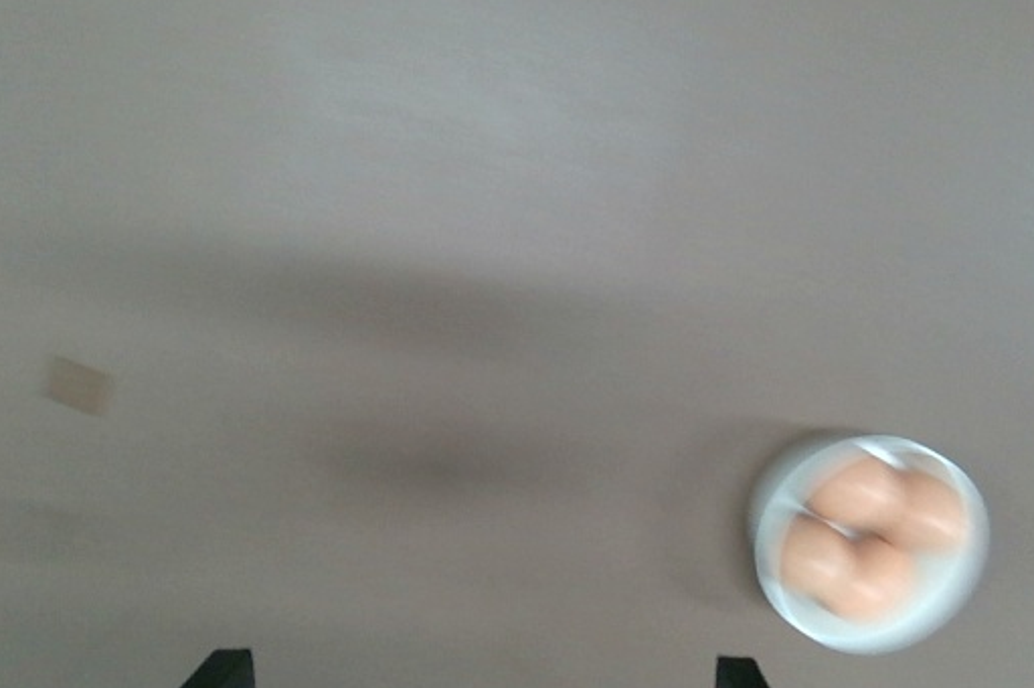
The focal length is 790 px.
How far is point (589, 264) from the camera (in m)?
0.41
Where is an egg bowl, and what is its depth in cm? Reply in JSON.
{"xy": [945, 575], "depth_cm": 43.0}
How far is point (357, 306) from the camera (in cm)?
39.8
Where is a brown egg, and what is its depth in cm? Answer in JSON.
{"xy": [858, 494], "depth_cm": 39.8}
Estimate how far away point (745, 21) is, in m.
0.39
